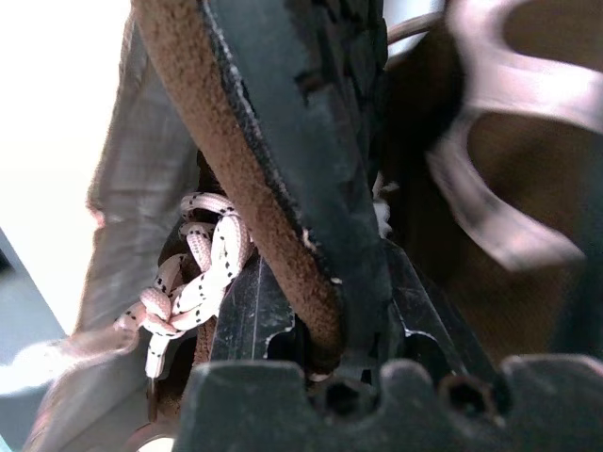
Question: Depth reading at the point at x=328, y=315?
Answer: 61 millimetres

Question: Distance of the point at x=243, y=351 relative to the point at x=230, y=241?
Answer: 29 millimetres

Question: i need the depth for the point at x=357, y=326
Answer: 62 millimetres

Question: Could you estimate how far the point at x=395, y=302 is from the camera?
Answer: 66 millimetres

Question: If you measured from the camera, would the point at x=230, y=241 or the point at x=243, y=351 be closer?
Answer: the point at x=243, y=351

Question: I wonder if the point at x=573, y=386 is further away from the camera than the point at x=221, y=241. Answer yes or no.
Answer: no

Question: Can you estimate how far the point at x=573, y=386 is from the point at x=328, y=315?
Answer: 33 millimetres

